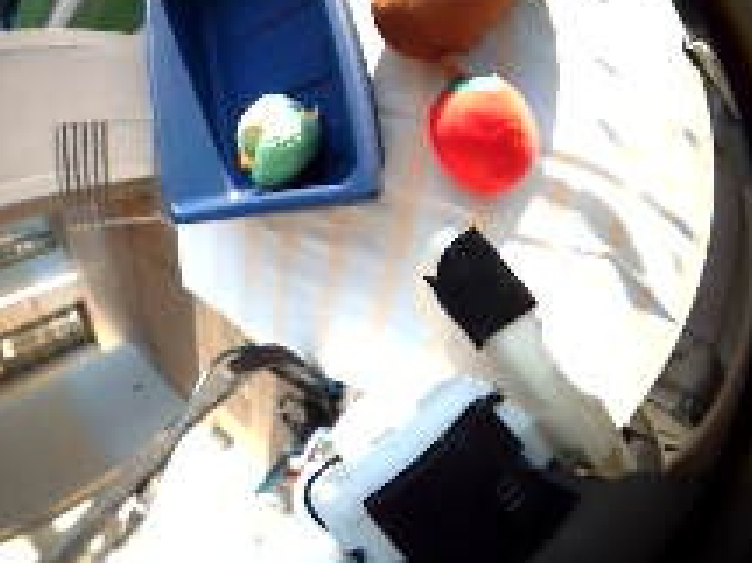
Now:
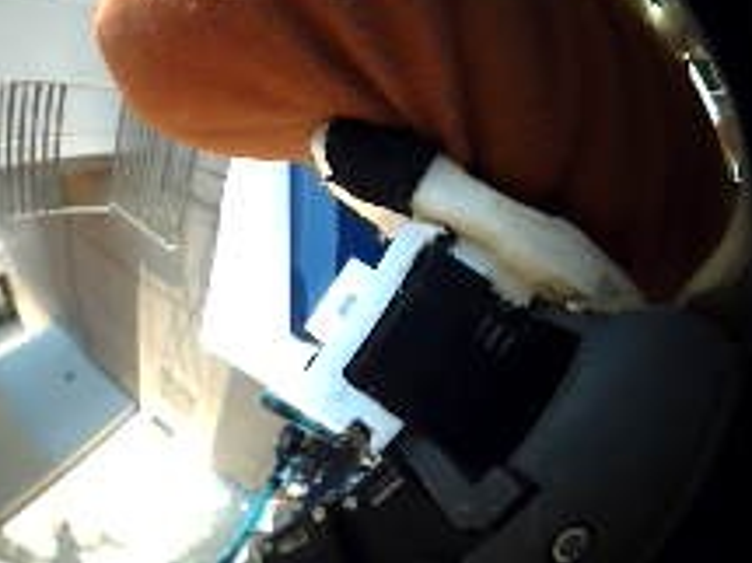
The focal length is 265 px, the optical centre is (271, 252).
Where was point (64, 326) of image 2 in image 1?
[137, 345]
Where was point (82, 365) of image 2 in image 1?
[151, 378]
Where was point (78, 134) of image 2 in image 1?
[123, 162]
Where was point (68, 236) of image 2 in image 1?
[135, 260]
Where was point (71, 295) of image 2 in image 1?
[139, 312]
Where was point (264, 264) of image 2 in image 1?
hidden
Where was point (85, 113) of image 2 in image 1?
[126, 144]
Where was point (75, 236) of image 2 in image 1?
[141, 261]
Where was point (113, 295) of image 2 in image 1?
[173, 307]
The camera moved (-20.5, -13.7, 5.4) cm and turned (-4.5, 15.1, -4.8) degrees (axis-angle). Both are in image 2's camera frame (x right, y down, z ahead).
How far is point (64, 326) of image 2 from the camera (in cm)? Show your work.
Match in image 1: (137, 345)
Lens distortion: too large to triangulate
Depth by eye: about 303.8 cm
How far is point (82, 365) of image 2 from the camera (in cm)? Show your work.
Match in image 1: (151, 378)
Lens distortion: too large to triangulate
Depth by eye: about 285.4 cm
